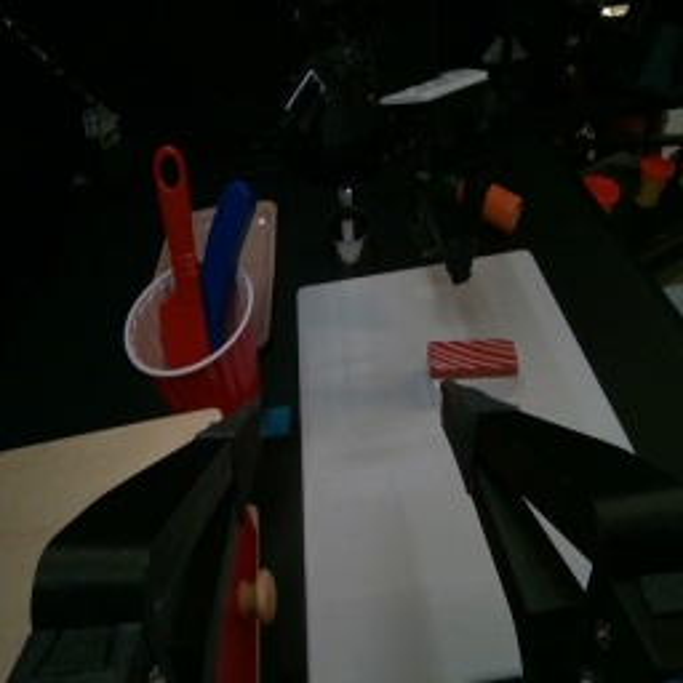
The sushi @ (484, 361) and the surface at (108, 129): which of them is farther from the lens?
surface at (108, 129)
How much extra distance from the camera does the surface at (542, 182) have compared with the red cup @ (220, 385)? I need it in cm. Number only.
24.1
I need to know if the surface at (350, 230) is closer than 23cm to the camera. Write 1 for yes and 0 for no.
0
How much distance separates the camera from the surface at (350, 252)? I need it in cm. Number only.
49.4
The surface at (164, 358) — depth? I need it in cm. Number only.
35.9
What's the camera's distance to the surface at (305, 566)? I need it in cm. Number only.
32.6
